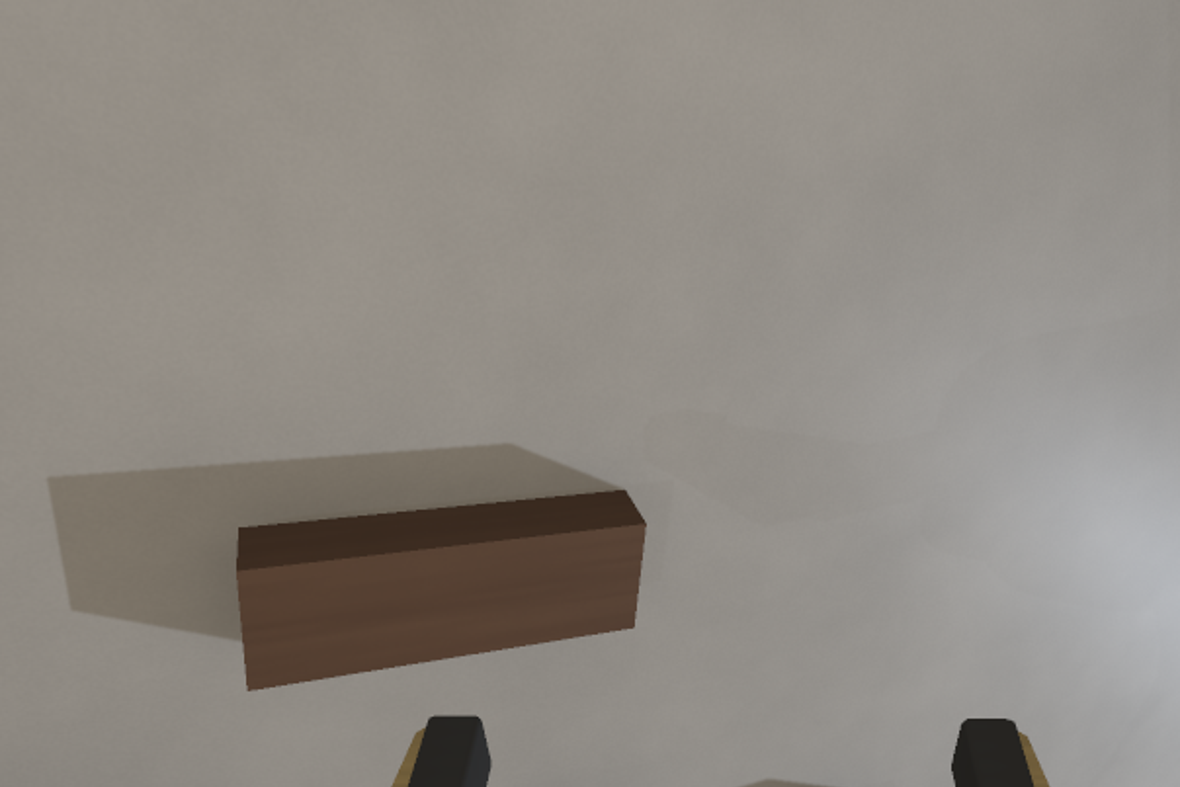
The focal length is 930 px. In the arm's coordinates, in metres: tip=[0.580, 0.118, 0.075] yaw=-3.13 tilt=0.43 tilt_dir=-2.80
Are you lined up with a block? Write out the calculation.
Block: at (434, 584)
Spot straight below the gripper: (564, 452)
Offset right in the picture ≈ -0.029 m
Offset up in the picture ≈ -0.014 m
Picture right, in the arm's axes = (cos(yaw), sin(yaw)) = (cos(-3.13), sin(-3.13)) = (-1.000, -0.012)
Picture up, in the arm's axes = (-sin(yaw), cos(yaw)) = (0.012, -1.000)
Move = offset right * picture right + offset up * picture up = -0.029 * (-1.000, -0.012) + (-0.014) * (0.012, -1.000) = (0.029, 0.014) m
Goal = tip + move = (0.580, 0.118) + (0.029, 0.014) = (0.609, 0.132) m
Length of the move = sqrt(0.029^2 + 0.014^2) = 0.032 m
Lined up (within 0.02 m)? 0.032 >= 0.02, so no
